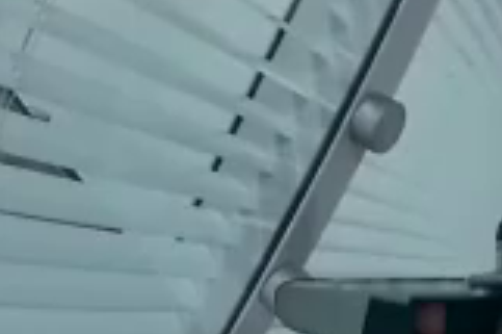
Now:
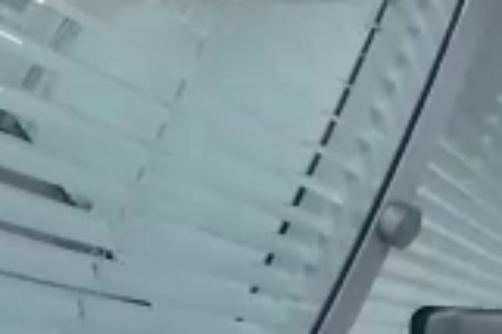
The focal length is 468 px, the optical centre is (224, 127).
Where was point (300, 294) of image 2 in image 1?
[254, 208]
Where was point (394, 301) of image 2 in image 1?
[365, 217]
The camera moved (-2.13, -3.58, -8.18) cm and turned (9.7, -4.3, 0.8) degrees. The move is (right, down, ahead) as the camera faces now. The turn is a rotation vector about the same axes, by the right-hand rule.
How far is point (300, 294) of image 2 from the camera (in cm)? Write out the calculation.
In image 1: (254, 208)
Lens distortion: too large to triangulate
Estimated depth: about 32.5 cm
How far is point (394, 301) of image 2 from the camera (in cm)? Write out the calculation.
In image 1: (365, 217)
Lens distortion: too large to triangulate
Estimated depth: about 40.0 cm
